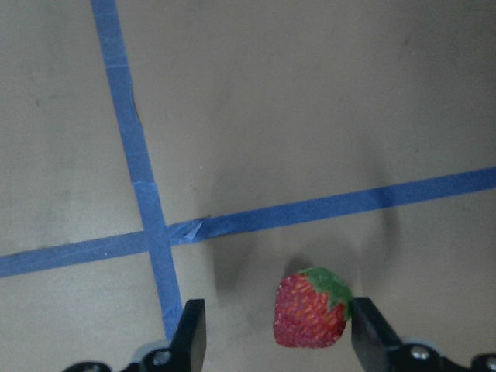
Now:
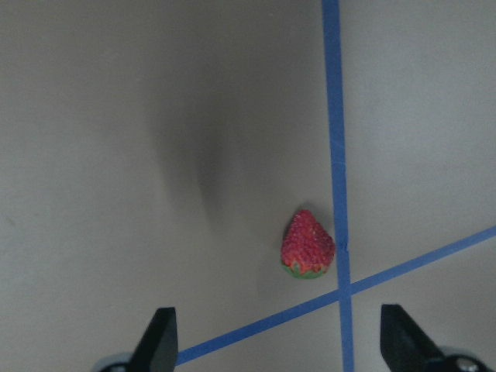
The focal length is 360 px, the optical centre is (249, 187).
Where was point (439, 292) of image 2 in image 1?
out of view
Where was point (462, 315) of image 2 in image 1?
out of view
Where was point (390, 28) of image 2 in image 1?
out of view
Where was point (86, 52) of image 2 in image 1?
[421, 302]
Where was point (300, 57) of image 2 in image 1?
out of view
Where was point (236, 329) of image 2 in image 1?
out of view
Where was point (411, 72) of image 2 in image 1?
out of view
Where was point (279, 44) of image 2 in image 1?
out of view
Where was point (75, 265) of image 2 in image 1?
out of view
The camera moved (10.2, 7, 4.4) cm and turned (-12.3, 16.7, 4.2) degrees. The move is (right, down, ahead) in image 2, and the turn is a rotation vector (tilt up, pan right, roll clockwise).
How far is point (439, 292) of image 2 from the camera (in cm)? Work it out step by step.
Match in image 1: out of view, so can't triangulate
Estimated depth ~ 29.7 cm
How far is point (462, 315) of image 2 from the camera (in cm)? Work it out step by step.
Match in image 1: out of view, so can't triangulate
Estimated depth ~ 32.0 cm
